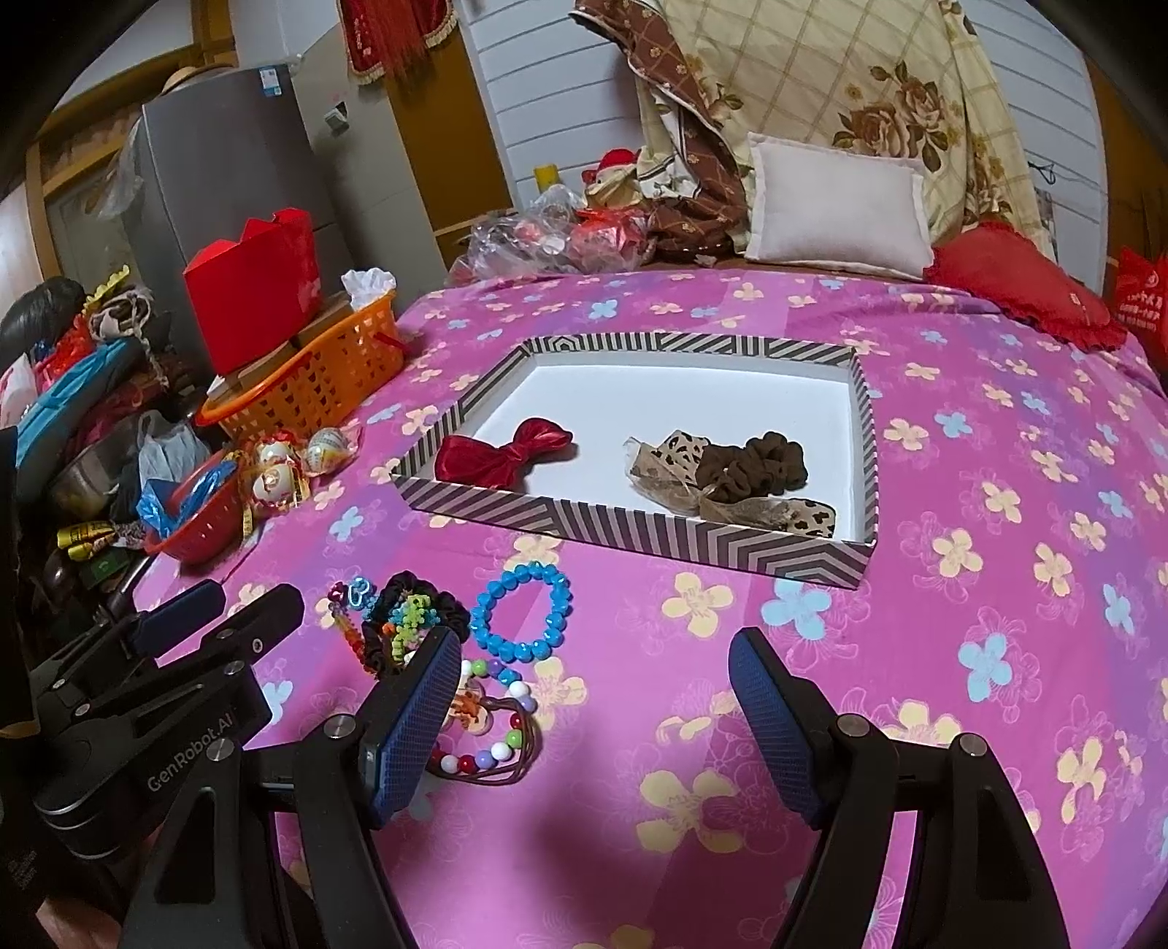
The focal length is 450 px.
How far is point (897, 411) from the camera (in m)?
0.302
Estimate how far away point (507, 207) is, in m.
1.100
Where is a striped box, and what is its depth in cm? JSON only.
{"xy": [663, 535], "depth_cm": 23.6}
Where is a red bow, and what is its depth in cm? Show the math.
Pixel: (464, 459)
Endpoints: (435, 471), (571, 443)
Span in pixels = sqrt((571 - 435)^2 + (471 - 443)^2) = 139 px
Real span: about 10.2 cm
Depth = focal length * real span / span in pixels = 450 * 10.2 / 139 = 33.0 cm
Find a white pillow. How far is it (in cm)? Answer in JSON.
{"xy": [829, 209], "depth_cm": 64.7}
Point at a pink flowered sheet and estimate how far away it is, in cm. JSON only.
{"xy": [606, 831], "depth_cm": 15.6}
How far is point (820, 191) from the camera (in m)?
0.652
